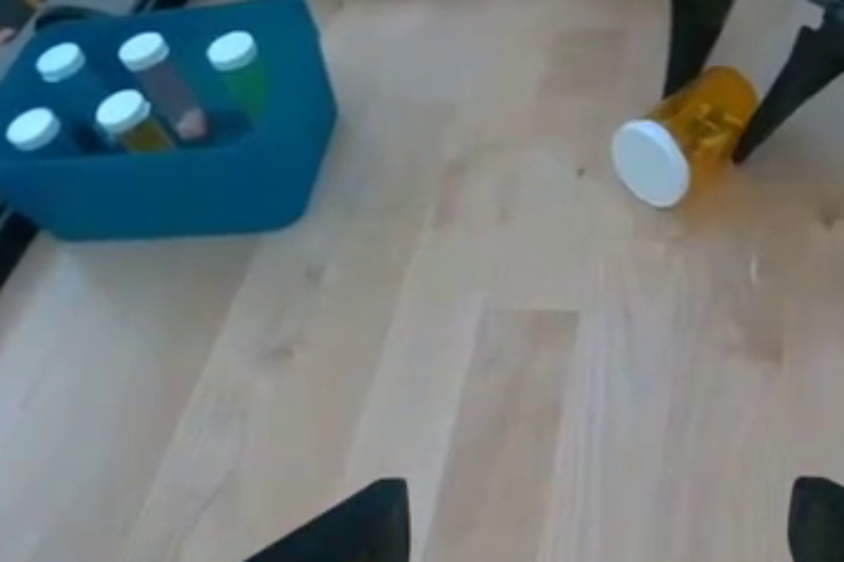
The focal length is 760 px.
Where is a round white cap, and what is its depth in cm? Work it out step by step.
Position in the image: (652, 165)
Endpoints: (623, 127), (678, 201)
Apparent size = √((678 − 623)² + (201 − 127)²) = 92 px
Actual size ≈ 4.4 cm
Depth = focal length × actual size / apparent size = 760 × 4.4 / 92 = 36.3 cm
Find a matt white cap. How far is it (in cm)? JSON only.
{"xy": [36, 128], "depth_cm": 41.2}
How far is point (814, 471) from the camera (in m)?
0.302
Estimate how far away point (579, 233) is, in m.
0.388
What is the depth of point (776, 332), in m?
0.338
